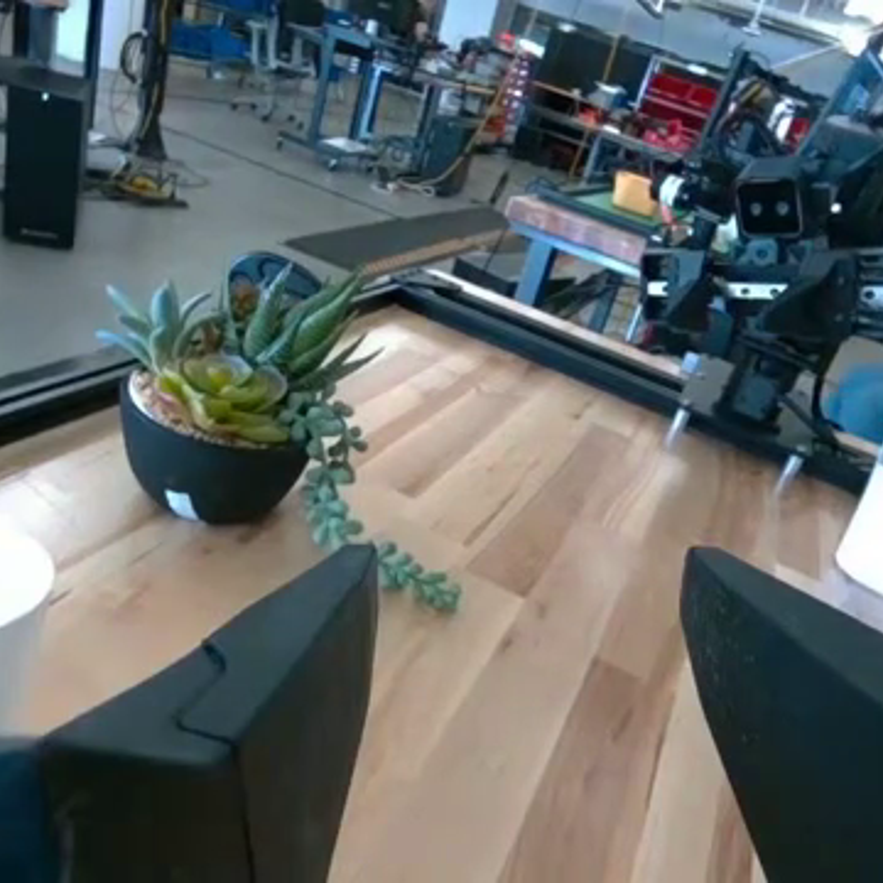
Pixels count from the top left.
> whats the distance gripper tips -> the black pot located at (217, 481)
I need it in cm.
30.4 cm
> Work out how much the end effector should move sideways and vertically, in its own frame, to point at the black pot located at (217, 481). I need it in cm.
left 13.4 cm / down 9.1 cm
